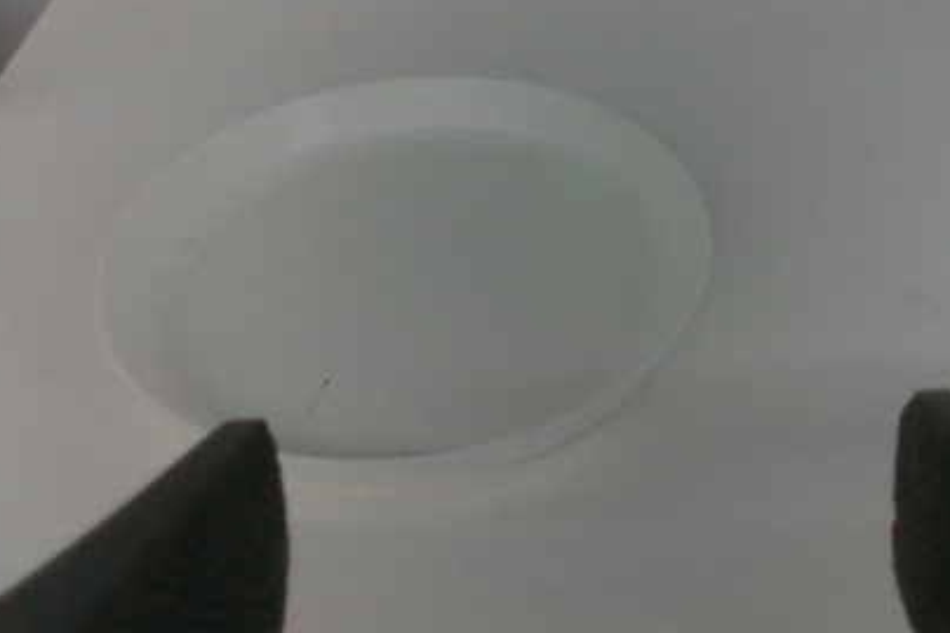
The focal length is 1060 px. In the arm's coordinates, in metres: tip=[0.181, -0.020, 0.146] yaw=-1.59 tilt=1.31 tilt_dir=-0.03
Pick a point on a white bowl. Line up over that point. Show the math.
White bowl: at (407, 264)
Where the gripper would land: below the picture
Gap right in the picture ≈ -0.050 m
Gap up in the picture ≈ 0.195 m
Picture right, in the arm's axes = (cos(yaw), sin(yaw)) = (cos(-1.59), sin(-1.59)) = (-0.019, -1.000)
Picture up, in the arm's axes = (-sin(yaw), cos(yaw)) = (1.000, -0.019)
Move = gap right × picture right + gap up × picture up = -0.050 × (-0.019, -1.000) + 0.195 × (1.000, -0.019) = (0.196, 0.046) m
Goal = tip + move = (0.181, -0.020) + (0.196, 0.046) = (0.377, 0.026) m
Length of the move = √(0.196² + 0.046²) = 0.201 m
Lined up to begin with (within 0.02 m)? 0.201 ≥ 0.02, so no
